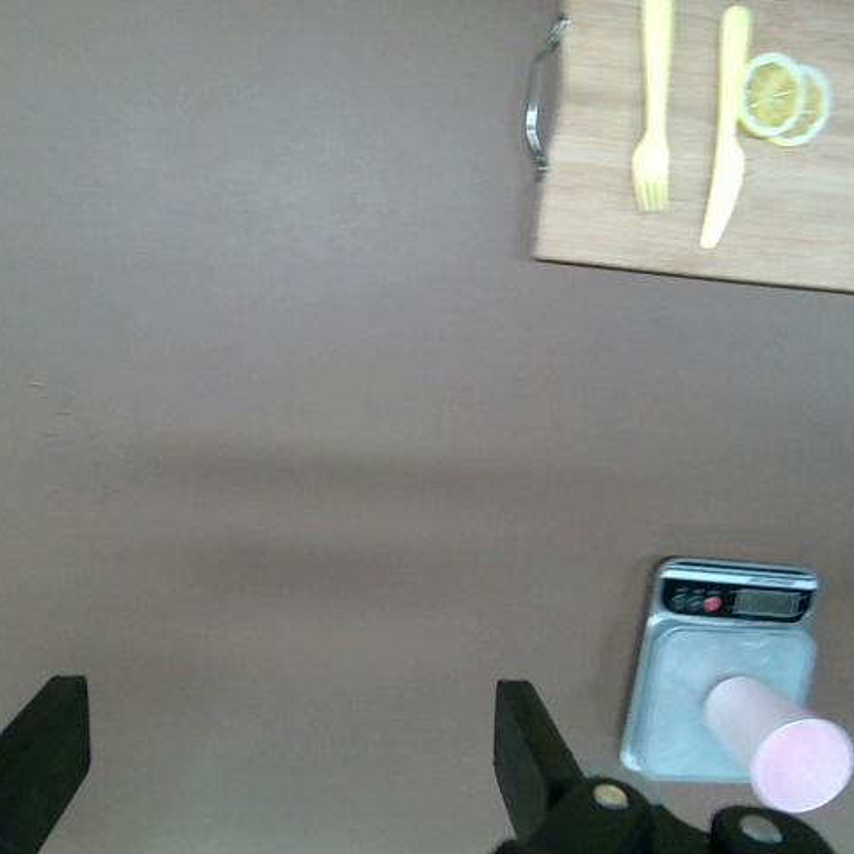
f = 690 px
Say the depth of the pink cup. Use centimetres. ~50.1 centimeters
the pink cup, width
Use centimetres. ~6.8 centimeters
What's the range from the camera to the kitchen scale, in centimetres? ~58.6 centimeters
So how far is the pink cup near (797,755) from the kitchen scale near (726,618), in centimetres? ~11.5 centimeters
